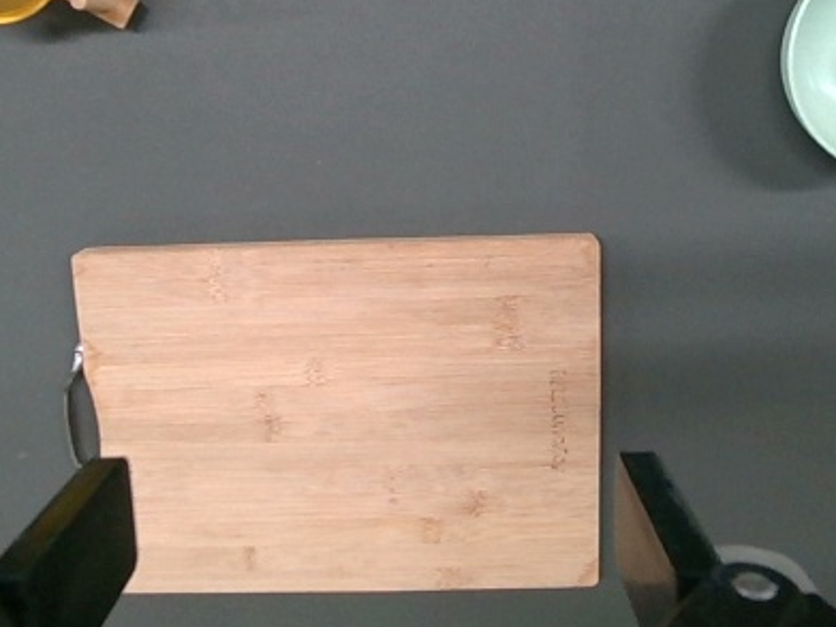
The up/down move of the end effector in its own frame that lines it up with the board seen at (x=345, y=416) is 112 millimetres down.
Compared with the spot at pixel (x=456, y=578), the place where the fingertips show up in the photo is higher.
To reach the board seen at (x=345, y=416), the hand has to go left.
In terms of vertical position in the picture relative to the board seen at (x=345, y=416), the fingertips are further down.
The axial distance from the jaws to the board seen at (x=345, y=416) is 362 millimetres.
